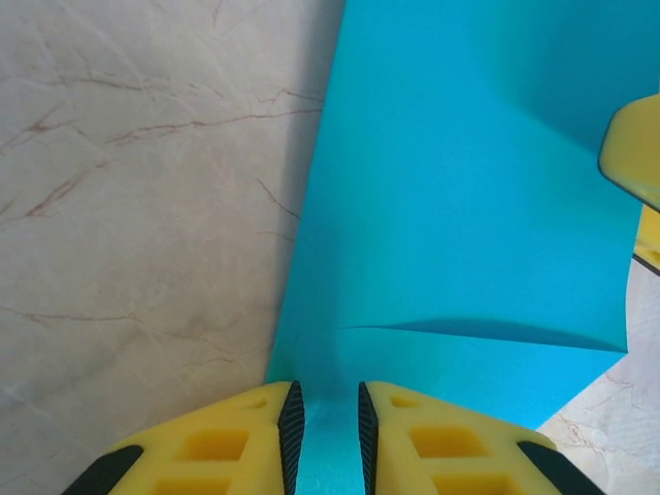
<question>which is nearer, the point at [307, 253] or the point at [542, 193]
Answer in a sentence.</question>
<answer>When the point at [307, 253] and the point at [542, 193] are compared by distance to the camera, the closer is the point at [307, 253].</answer>
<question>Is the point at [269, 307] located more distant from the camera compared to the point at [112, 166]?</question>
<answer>yep</answer>
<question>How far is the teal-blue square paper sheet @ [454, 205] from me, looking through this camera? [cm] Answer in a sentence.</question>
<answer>Looking through the camera, the teal-blue square paper sheet @ [454, 205] is about 10.1 centimeters away.</answer>
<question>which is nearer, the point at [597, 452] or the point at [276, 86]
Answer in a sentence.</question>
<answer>Comparing the point at [597, 452] and the point at [276, 86], the smaller distance from the camera belongs to the point at [276, 86].</answer>
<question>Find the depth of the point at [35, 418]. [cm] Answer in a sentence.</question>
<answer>In camera coordinates, the point at [35, 418] has a depth of 6.7 centimeters.</answer>
